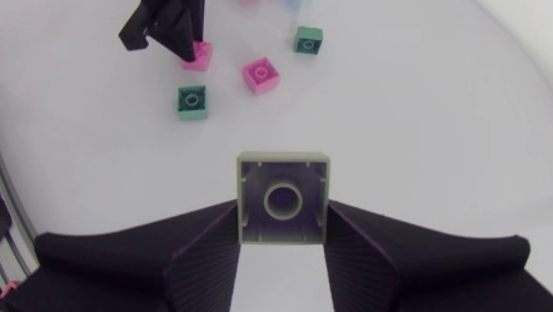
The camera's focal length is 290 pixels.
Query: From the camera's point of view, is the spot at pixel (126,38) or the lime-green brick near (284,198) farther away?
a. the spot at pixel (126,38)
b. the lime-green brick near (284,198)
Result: a
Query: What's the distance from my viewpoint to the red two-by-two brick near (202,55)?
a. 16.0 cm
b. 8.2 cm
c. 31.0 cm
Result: c
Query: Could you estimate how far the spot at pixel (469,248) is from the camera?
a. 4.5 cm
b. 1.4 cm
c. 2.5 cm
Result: a
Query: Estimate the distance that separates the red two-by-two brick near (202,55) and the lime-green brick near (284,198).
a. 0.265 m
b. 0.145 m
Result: a
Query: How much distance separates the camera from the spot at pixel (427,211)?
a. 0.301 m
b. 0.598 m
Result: a
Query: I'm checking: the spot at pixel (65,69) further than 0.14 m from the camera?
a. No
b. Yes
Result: b
